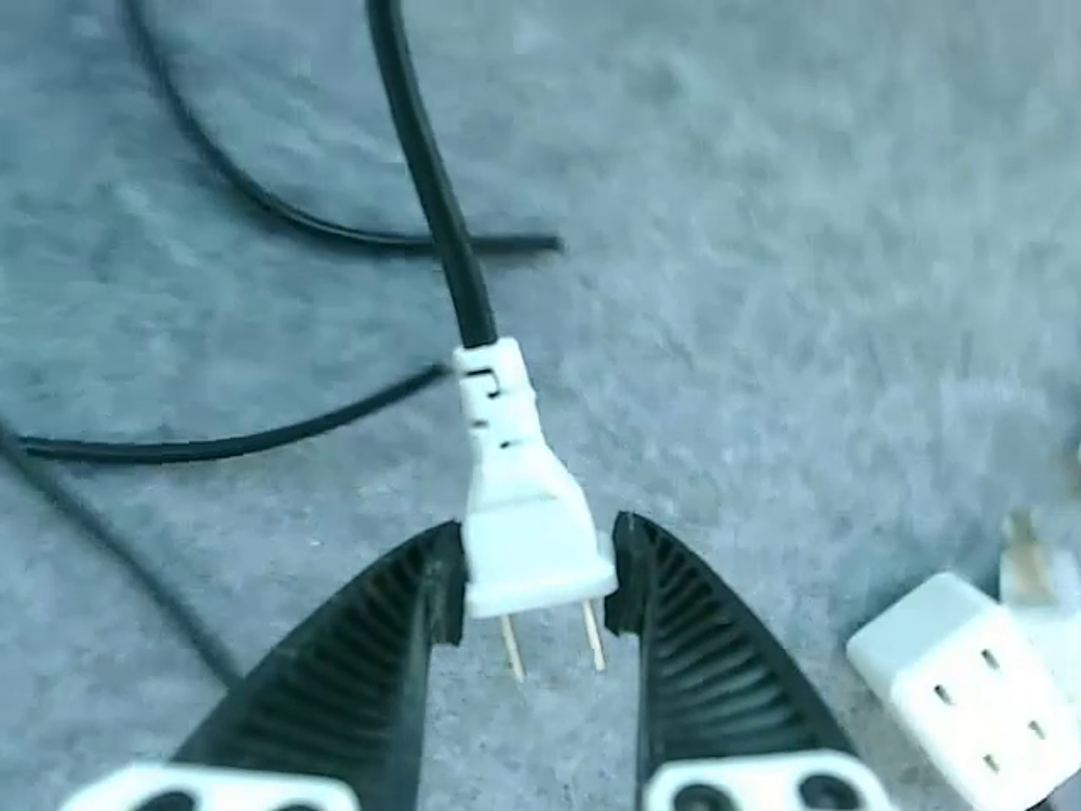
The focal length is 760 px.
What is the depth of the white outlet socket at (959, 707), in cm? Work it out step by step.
True size ≈ 3.2 cm
Edges: (916, 742), (1035, 648)
Size in the image = √((1035 − 916)² + (742 − 648)²) = 152 px
Distance from the camera = focal length × true size / size in the image = 760 × 3.2 / 152 = 16.0 cm
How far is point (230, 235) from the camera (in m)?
0.155
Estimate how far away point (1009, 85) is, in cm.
16.9
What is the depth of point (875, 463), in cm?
17.2
